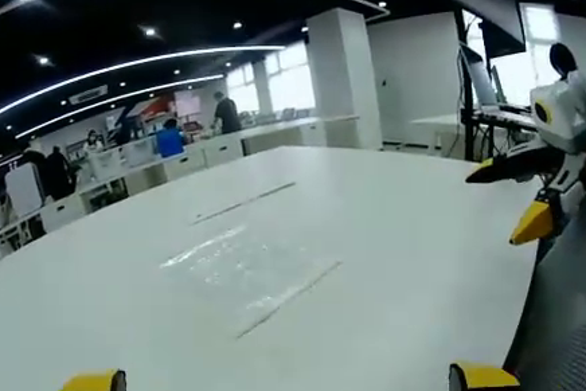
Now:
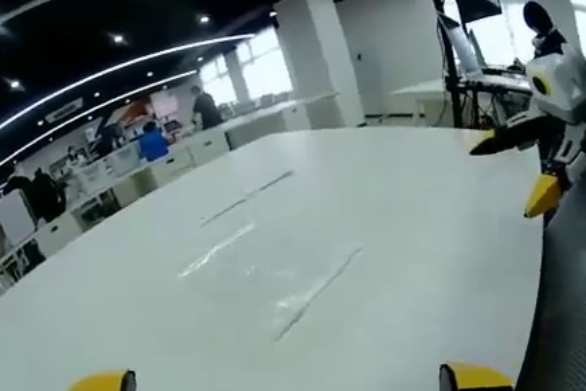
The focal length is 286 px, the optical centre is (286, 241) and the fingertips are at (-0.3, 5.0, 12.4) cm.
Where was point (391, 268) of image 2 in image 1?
[370, 281]
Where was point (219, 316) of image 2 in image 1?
[194, 308]
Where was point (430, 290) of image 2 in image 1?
[406, 307]
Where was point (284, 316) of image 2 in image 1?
[255, 315]
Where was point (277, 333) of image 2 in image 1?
[244, 330]
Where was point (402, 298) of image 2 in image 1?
[376, 312]
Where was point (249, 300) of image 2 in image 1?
[225, 296]
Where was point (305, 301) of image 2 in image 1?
[278, 304]
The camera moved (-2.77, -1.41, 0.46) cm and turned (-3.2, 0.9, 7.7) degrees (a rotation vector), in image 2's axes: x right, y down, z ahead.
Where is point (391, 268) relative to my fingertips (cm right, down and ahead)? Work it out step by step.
Same point in image 1: (370, 281)
Lens distortion: too large to triangulate
Depth by eye ≈ 31.9 cm
Right of the camera ≈ 12.3 cm
Down from the camera ≈ 3.2 cm
From the fingertips = (right, down, depth) − fingertips = (12.3, 3.2, 31.9) − (-0.3, 5.0, 12.4) = (12.6, -1.8, 19.5) cm
Would the fingertips close on that exact spot? no
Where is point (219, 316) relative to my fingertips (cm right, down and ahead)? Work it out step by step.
Same point in image 1: (194, 308)
Lens distortion: too large to triangulate
Depth by eye ≈ 33.3 cm
Right of the camera ≈ -8.1 cm
Down from the camera ≈ 9.2 cm
From the fingertips = (right, down, depth) − fingertips = (-8.1, 9.2, 33.3) − (-0.3, 5.0, 12.4) = (-7.8, 4.2, 20.9) cm
Would the fingertips close on that exact spot? no
